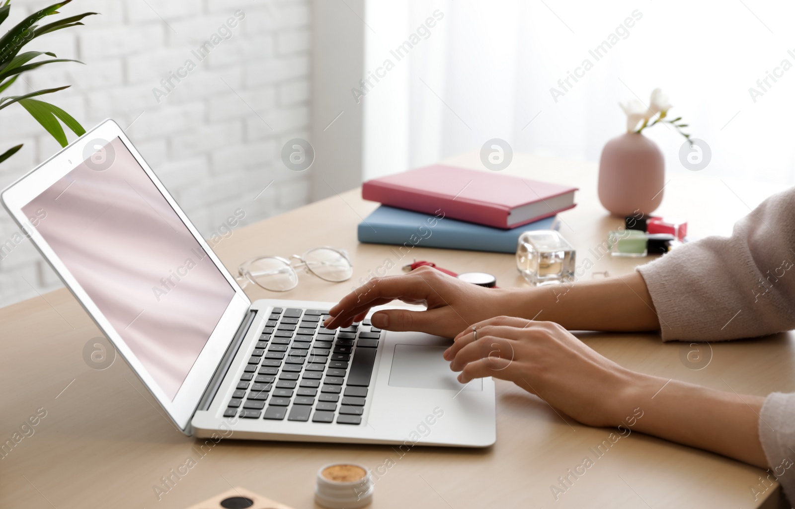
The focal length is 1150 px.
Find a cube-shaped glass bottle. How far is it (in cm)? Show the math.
Position in the image: (544, 257)
Edges: (518, 242), (573, 273)
Size in the image = √((573 − 518)² + (273 − 242)²) = 63 px
Physical size ≈ 5.6 cm
Depth = focal length × physical size / size in the image = 1150 × 5.6 / 63 = 102.2 cm
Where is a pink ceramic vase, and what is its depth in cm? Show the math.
Position in the image: (631, 176)
Edges: (629, 215), (633, 132)
Size in the image = √((633 − 629)² + (215 − 132)²) = 83 px
Physical size ≈ 8.3 cm
Depth = focal length × physical size / size in the image = 1150 × 8.3 / 83 = 115.0 cm
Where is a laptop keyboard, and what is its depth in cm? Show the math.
Position in the image: (306, 371)
Edges: (233, 393), (377, 345)
Size in the image = √((377 − 233)² + (393 − 345)²) = 152 px
Physical size ≈ 10.9 cm
Depth = focal length × physical size / size in the image = 1150 × 10.9 / 152 = 82.5 cm
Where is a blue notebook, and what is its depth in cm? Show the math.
Position in the image: (439, 232)
Edges: (358, 227), (556, 229)
Size in the image = √((556 − 358)² + (229 − 227)²) = 198 px
Physical size ≈ 18.8 cm
Depth = focal length × physical size / size in the image = 1150 × 18.8 / 198 = 109.2 cm
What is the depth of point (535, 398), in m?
0.816
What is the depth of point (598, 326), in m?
0.915
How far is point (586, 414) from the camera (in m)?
0.787
